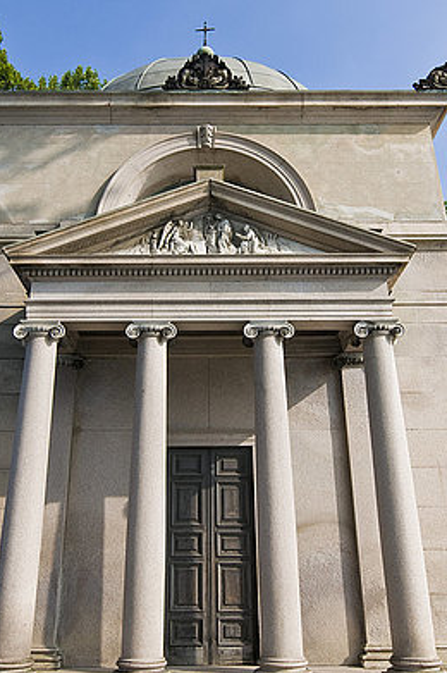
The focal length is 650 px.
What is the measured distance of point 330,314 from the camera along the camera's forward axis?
11.5 meters

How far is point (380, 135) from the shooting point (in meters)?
15.7

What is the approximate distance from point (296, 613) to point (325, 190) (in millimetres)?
9079

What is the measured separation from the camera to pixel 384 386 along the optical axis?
37.1ft

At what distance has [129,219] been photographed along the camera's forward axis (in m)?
11.8

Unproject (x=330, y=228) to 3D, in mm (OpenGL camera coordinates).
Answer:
(1979, 2004, -11860)

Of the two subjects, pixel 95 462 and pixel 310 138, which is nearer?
pixel 95 462

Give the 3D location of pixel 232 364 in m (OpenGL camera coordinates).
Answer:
(0.19, -0.55, -13.72)

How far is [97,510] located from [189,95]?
9803 millimetres

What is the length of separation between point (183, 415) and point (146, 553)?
3645mm

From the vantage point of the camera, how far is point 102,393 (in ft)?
43.8

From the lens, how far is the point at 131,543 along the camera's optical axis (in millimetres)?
10283

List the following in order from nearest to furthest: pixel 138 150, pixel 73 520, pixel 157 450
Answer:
pixel 157 450 < pixel 73 520 < pixel 138 150

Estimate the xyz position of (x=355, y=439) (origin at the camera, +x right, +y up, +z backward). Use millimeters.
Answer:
(2583, -1998, -13139)

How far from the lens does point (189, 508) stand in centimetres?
1292

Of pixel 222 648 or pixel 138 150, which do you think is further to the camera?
pixel 138 150

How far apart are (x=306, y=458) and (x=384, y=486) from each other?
2.48 m

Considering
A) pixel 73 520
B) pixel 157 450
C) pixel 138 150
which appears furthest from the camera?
pixel 138 150

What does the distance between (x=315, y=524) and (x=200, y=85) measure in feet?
35.1

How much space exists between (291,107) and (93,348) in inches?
301

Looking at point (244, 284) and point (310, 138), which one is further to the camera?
point (310, 138)

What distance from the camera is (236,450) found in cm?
1335

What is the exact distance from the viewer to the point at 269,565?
10270 mm
